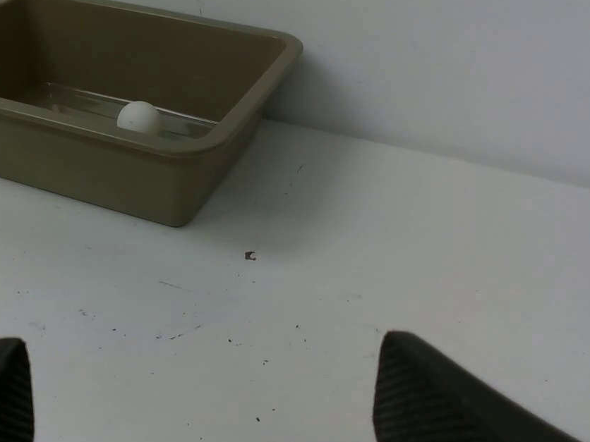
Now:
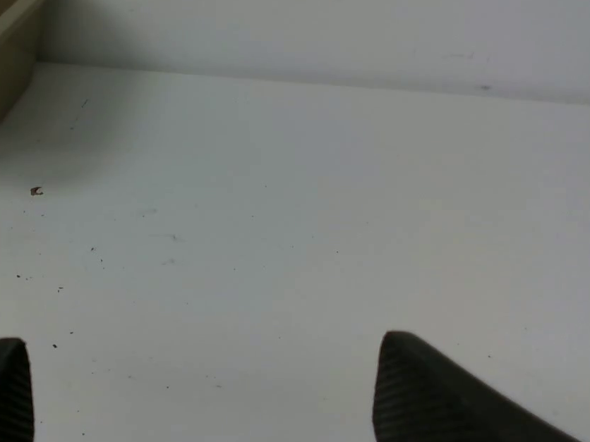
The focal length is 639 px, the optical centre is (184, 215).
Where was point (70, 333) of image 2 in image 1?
[271, 409]
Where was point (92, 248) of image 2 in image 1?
[296, 325]
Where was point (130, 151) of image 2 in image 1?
[341, 227]
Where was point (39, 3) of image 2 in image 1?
[280, 80]
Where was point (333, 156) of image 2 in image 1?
[556, 268]
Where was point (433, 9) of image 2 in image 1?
out of view
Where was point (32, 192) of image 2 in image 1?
[246, 256]
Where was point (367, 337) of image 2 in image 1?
out of view
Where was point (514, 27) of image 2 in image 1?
out of view
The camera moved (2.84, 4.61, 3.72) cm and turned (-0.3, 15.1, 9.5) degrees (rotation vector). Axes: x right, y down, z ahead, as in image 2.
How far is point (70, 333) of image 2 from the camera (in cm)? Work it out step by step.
Same point in image 1: (271, 409)
Lens distortion: small
Corrected for the turn = (271, 409) rotated by (0.3, -15.1, -9.5) degrees = (133, 401)
Parallax in y = 401 - 333 = 68 px
Pixels from centre = 401 - 215 = 186 px
Depth = (focal length × move down - pixels from centre × move ahead) / parallax = (639 × 4.61 - 186 × 3.72) / 68 = (2945.79 - 691.92) / 68 = 2253.87 / 68 = 33.1 cm
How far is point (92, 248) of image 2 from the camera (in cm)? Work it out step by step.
Same point in image 1: (296, 325)
Lens distortion: small
Corrected for the turn = (296, 325) rotated by (0.3, -15.1, -9.5) degrees = (143, 314)
Parallax in y = 314 - 248 = 66 px
Pixels from centre = 314 - 215 = 99 px
Depth = (focal length × move down - pixels from centre × move ahead) / parallax = (639 × 4.61 - 99 × 3.72) / 66 = (2945.79 - 368.28) / 66 = 2577.51 / 66 = 39.1 cm
